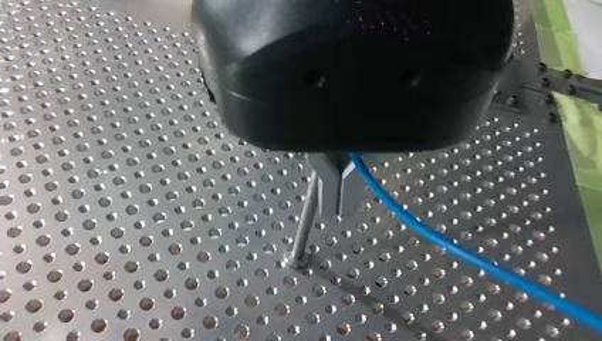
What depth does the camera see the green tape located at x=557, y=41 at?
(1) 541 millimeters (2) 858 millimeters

(1) 541 millimeters

